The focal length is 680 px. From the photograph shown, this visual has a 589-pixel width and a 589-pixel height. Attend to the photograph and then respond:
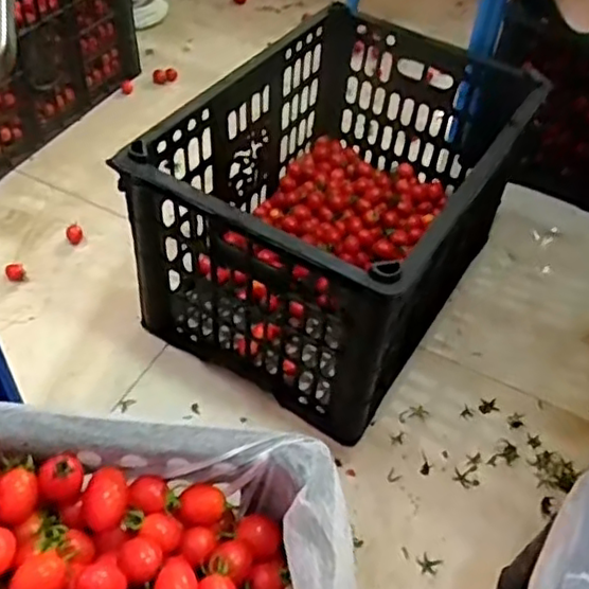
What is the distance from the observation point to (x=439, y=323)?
0.92 meters

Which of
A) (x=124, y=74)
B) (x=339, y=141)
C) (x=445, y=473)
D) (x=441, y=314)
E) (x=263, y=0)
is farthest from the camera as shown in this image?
(x=263, y=0)

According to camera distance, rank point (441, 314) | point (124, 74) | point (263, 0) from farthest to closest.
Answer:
point (263, 0), point (124, 74), point (441, 314)

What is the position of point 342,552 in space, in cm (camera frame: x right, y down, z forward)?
(2.7, 14.3, 37.7)

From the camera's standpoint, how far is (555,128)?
1.07 meters

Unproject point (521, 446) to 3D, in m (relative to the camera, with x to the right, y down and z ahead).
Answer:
(0.270, 0.181, 0.805)

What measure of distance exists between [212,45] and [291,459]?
3.658 feet

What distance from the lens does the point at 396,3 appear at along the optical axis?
136.6 cm

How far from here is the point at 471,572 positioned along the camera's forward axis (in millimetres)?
714

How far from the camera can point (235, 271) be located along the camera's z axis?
728 mm

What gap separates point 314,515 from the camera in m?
0.37

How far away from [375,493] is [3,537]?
0.47 m

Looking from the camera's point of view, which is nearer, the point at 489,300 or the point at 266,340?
the point at 266,340

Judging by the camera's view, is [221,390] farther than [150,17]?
No

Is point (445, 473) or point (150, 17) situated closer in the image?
point (445, 473)

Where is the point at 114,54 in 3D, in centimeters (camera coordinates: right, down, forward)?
(-31.4, -42.0, 118.2)

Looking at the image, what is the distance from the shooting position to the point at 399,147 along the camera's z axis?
100.9 cm

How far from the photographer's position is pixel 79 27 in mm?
1083

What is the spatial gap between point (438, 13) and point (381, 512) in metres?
1.02

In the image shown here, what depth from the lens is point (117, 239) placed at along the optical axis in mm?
974

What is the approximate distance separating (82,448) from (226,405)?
429mm

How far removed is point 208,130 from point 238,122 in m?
0.06

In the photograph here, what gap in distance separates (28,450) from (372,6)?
117.0 cm
